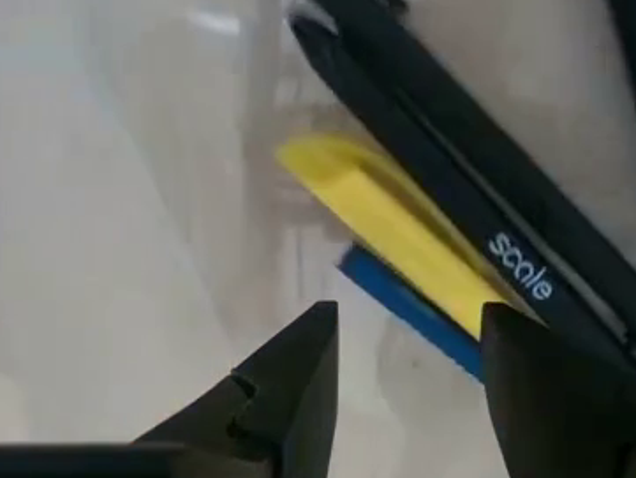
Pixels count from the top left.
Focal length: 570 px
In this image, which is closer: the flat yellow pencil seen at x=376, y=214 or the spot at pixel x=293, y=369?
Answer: spot at pixel x=293, y=369
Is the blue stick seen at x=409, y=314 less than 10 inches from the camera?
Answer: yep
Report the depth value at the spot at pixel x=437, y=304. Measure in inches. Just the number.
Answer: 5.1
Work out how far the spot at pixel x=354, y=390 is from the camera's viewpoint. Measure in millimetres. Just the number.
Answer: 154
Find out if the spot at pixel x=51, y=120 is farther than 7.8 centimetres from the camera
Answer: yep
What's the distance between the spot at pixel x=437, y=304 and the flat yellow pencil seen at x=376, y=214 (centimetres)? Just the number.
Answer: 2.6
